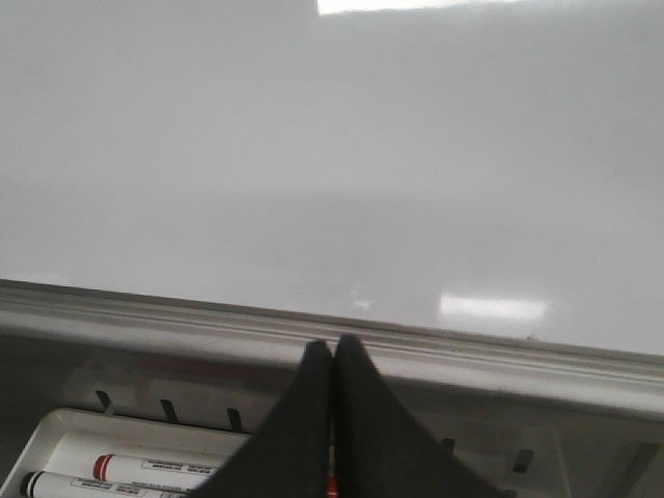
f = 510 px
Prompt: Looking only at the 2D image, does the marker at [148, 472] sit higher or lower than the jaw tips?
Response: In the 2D image, the marker at [148, 472] appears lower than the jaw tips.

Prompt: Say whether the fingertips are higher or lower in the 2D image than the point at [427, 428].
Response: The fingertips are higher in the 2D image.

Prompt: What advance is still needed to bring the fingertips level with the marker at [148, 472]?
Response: 12.8 centimeters along the approach axis.

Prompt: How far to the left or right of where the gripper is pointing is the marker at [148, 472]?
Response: Roughly 10.5 centimeters to the left.

